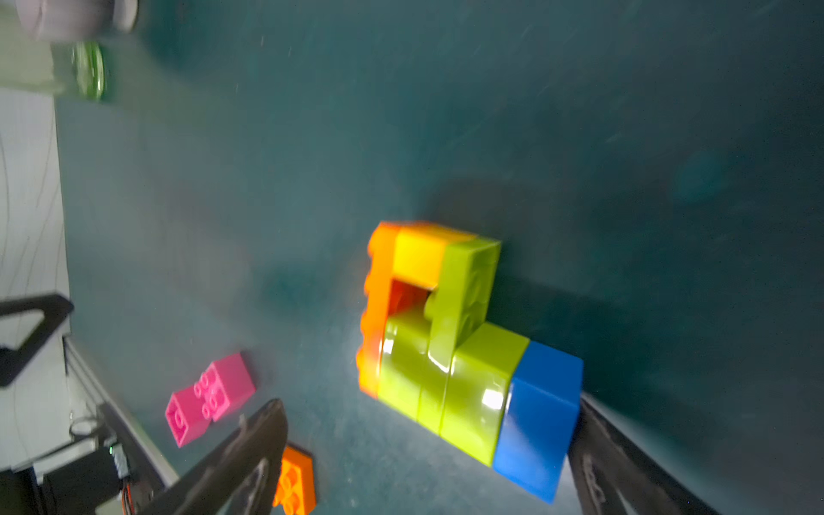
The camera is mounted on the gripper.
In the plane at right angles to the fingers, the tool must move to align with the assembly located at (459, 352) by 1 centimeter right and 2 centimeters up.
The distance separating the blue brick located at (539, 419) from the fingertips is 4 centimeters.
